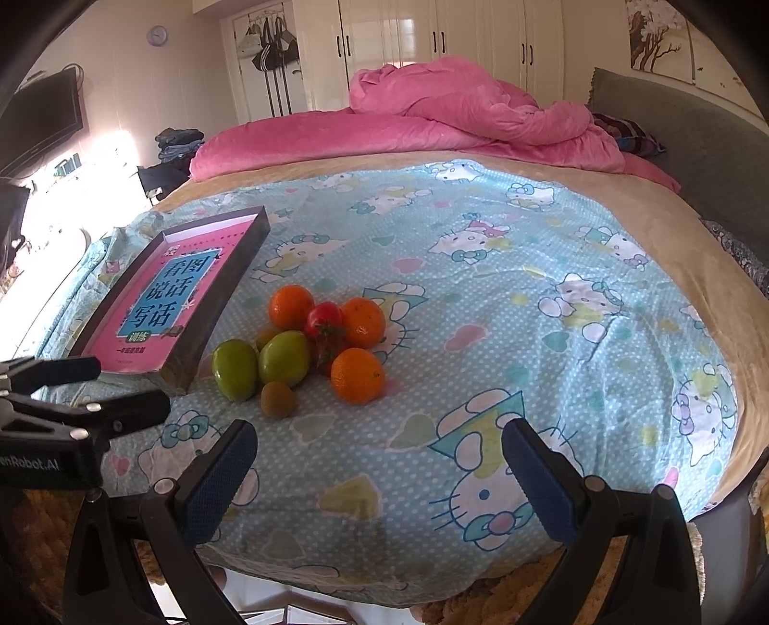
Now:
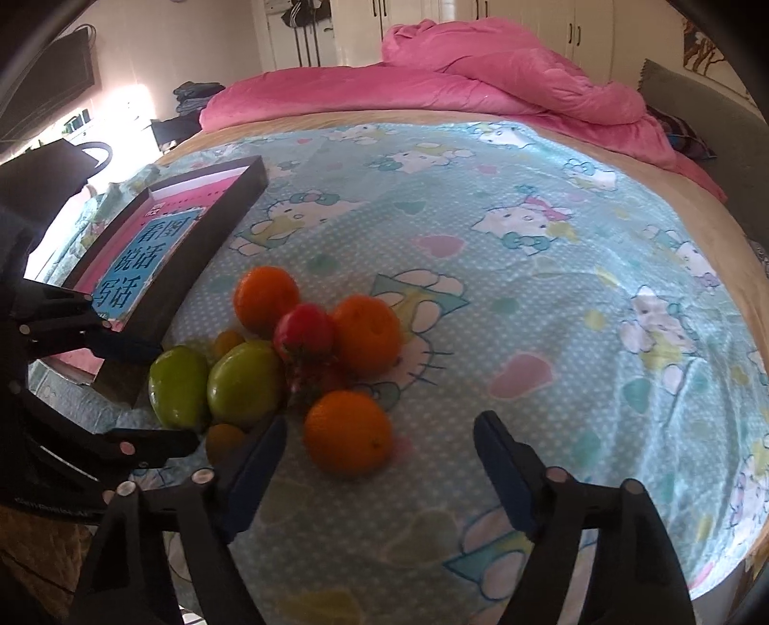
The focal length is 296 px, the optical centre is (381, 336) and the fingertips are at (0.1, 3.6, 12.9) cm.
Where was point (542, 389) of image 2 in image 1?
[479, 341]
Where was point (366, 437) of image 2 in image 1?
[371, 372]
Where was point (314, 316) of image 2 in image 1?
[332, 308]
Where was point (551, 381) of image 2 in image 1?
[485, 337]
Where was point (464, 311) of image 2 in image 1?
[424, 304]
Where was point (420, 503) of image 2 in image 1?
[407, 411]
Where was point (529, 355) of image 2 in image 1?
[470, 325]
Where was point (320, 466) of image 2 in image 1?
[341, 399]
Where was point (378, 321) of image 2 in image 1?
[371, 311]
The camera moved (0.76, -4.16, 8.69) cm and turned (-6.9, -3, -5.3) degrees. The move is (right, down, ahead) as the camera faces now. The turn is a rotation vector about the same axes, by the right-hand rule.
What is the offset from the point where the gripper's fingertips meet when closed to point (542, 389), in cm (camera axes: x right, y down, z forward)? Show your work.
Same point in image 1: (479, 341)
Lens distortion: significant, but it mostly cancels in the depth
With the camera's turn undone = (479, 341) rotated by (6.9, 3, 5.3) degrees = (498, 315)
Parallax in y = 315 - 389 = -74 px
Pixels from centre = 315 - 336 = -21 px
Depth = (focal length * move down - pixels from centre * move ahead) / parallax = (296 * (-4.16) - (-21) * 8.69) / (-74) = (-1231.36 - (-182.49)) / (-74) = -1048.87 / (-74) = 14.2 cm
Right of the camera ~ 8.8 cm
Down from the camera ~ 2.9 cm
Offset = (right, down, depth) - fingertips = (8.8, 2.9, 14.2) - (0.1, 3.6, 12.9) = (8.7, -0.7, 1.3) cm
Between the fingers? no
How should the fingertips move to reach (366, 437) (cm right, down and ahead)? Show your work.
Same point in image 1: (371, 372)
Lens distortion: small
With the camera's turn undone = (371, 372) rotated by (6.9, 3, 5.3) degrees = (385, 336)
Parallax in y = 336 - 437 = -101 px
Pixels from centre = 336 - 336 = 0 px
Depth = (focal length * move down - pixels from centre * move ahead) / parallax = (296 * (-4.16) - 0 * 8.69) / (-101) = (-1231.36 - 0) / (-101) = -1231.36 / (-101) = 12.2 cm
Right of the camera = (x - centre x) * depth / focal length = (366 - 381) * 12.2 / 296 = -0.6 cm
Down from the camera = (y - centre y) * depth / focal length = (437 - 336) * 12.2 / 296 = 4.2 cm
Offset = (right, down, depth) - fingertips = (-0.6, 4.2, 12.2) - (0.1, 3.6, 12.9) = (-0.7, 0.6, -0.7) cm
Between the fingers? yes
